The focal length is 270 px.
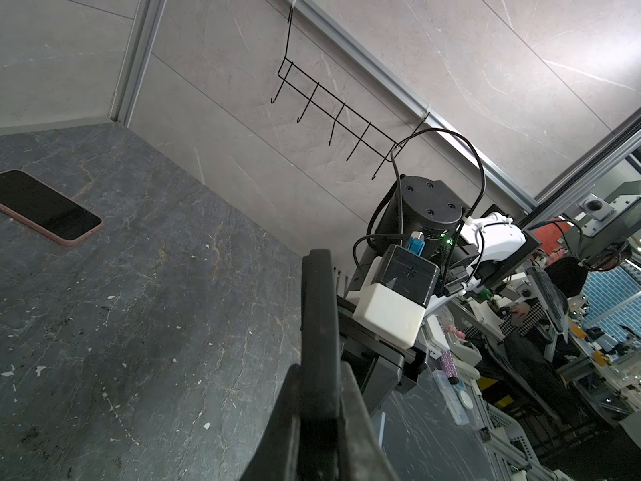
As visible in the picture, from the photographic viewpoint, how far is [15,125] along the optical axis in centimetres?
51.5

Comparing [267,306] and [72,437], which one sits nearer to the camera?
[72,437]

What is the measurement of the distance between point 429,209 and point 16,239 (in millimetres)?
544

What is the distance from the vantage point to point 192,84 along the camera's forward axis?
0.69 meters

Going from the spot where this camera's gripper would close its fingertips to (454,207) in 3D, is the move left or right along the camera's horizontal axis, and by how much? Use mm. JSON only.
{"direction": "right", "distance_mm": 113}

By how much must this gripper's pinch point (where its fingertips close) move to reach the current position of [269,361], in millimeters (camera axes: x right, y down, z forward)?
(-93, 157, 398)

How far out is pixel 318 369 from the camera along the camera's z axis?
73 millimetres

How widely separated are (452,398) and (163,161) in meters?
0.98

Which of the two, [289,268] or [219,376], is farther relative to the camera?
[289,268]

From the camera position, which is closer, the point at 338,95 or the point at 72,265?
the point at 72,265

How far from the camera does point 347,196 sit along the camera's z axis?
2.464ft

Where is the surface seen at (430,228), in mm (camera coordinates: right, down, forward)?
(88, -9, 216)

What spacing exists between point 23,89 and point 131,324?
0.48m

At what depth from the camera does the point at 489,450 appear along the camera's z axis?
27.72 inches

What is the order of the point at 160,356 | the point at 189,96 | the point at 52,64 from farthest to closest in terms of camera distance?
the point at 189,96 → the point at 52,64 → the point at 160,356

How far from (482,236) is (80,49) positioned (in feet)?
2.73

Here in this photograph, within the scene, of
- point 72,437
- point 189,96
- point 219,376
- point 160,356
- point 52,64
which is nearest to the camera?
point 72,437

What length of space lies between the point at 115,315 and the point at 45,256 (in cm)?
12.9

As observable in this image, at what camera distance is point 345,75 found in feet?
2.04

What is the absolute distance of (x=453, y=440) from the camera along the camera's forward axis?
2.142 ft

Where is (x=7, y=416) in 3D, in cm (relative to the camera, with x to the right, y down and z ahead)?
(-31.3, 16.5, 27.5)

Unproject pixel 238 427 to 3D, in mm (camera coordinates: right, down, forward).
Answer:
(-117, 251, 395)

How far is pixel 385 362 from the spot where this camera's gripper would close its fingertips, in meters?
0.11

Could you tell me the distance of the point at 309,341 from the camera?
0.08 meters

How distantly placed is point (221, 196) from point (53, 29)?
0.46 m

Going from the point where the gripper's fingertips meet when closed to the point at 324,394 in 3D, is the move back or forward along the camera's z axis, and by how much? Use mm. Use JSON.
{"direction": "back", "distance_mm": 27}

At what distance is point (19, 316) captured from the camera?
328 mm
